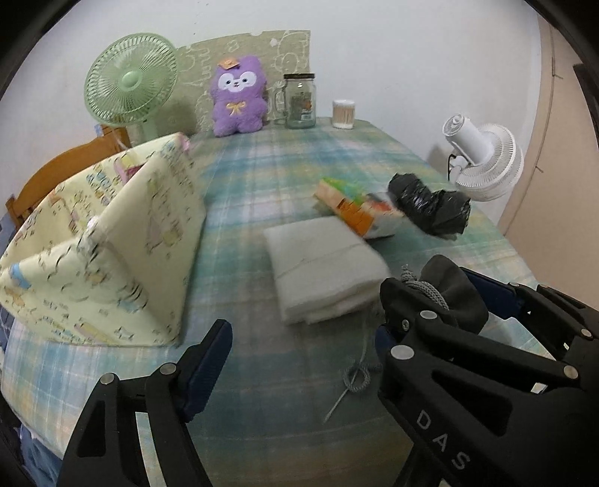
- Of the two, the cotton swab tub at pixel (343, 114) and the yellow patterned fabric box at pixel (112, 244), which one is farther back?
- Of the pair the cotton swab tub at pixel (343, 114) and the yellow patterned fabric box at pixel (112, 244), the one farther out is the cotton swab tub.
- Looking at this photo, is the point at (158, 298) or the point at (490, 227) farther from where the picture was taken?
- As for the point at (158, 298) and the point at (490, 227), the farther away is the point at (490, 227).
- Given 30 centimeters, is the point at (159, 188) nearer the camera than that?
- Yep
- Which lies at a shorter distance from the camera: the purple plush at pixel (238, 97) or the point at (359, 412)?
- Between the purple plush at pixel (238, 97) and the point at (359, 412), the lens is nearest to the point at (359, 412).
- What is the direct line distance between the purple plush at pixel (238, 97) and the cotton swab tub at pixel (343, 114), in centimeters?
- Measured in 3D, the distance from the purple plush at pixel (238, 97) to the cotton swab tub at pixel (343, 114) is 25.3 centimeters.
- From where this photo was taken, how far away is the point at (130, 273), in centimeters?
- The estimated depth of the point at (130, 273) from the camera is 8.7 centimeters.
- Can you measure the point at (158, 298) to the point at (130, 273), in centimeters?
- The 3D distance between the point at (158, 298) and the point at (130, 273) comes to 3.0 centimeters.
- Which object lies further away from the lens, the point at (357, 386) or the point at (376, 69)?
- Ranking the point at (357, 386) and the point at (376, 69) by depth, the farther comes out as the point at (376, 69).
